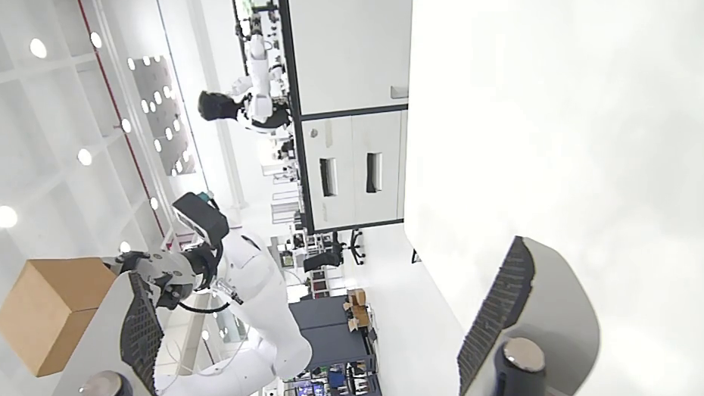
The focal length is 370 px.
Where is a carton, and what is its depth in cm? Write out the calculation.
Location: (56, 313)
Opposite edges: (19, 358), (77, 258)
Span in the image = sqrt((77 - 19)^2 + (358 - 258)^2) = 116 px
Real span ≈ 11.0 cm
Distance from the camera = focal length * real span / span in the image = 370 * 11.0 / 116 = 35.1 cm
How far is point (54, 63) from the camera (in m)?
4.206
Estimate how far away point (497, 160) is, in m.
0.418
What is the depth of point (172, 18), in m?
5.201
